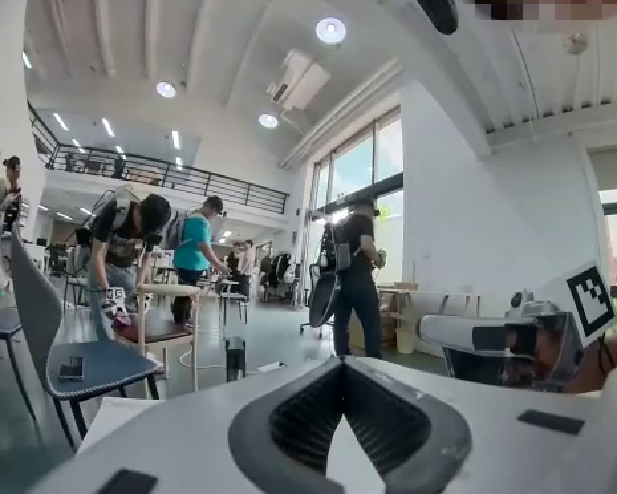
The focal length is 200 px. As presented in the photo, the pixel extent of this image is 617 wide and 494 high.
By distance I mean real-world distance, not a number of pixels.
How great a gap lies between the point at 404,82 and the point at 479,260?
11.592 feet

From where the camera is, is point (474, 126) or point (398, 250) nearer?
point (474, 126)

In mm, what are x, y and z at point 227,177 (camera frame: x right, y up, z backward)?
(-2451, 2093, -5805)

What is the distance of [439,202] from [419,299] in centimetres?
127.5

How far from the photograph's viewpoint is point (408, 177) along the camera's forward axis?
107.04 inches

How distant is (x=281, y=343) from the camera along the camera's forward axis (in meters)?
2.197

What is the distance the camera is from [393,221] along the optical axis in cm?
326.5

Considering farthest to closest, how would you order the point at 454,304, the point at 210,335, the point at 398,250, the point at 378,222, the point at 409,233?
the point at 378,222, the point at 398,250, the point at 409,233, the point at 210,335, the point at 454,304

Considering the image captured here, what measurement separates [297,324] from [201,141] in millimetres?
5917

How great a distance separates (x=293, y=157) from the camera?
614.4cm

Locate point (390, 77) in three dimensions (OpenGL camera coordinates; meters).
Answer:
(1.458, 3.300, -3.022)

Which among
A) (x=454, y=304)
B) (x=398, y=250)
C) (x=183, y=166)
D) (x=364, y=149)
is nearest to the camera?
(x=454, y=304)

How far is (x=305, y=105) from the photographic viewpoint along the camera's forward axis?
15.056ft

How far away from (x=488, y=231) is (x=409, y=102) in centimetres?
266.3

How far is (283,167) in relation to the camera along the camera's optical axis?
6.686 meters

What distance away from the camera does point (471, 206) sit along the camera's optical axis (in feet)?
6.049

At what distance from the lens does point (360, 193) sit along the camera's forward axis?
12.870ft

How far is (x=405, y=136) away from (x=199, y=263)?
3.503m

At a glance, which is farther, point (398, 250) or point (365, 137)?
point (365, 137)

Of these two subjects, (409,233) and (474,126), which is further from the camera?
(409,233)

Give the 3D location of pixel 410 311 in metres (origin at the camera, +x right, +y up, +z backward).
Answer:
(1.256, -0.799, -2.200)

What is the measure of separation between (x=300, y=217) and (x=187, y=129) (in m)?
4.427

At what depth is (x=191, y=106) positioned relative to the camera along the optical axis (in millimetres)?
5205
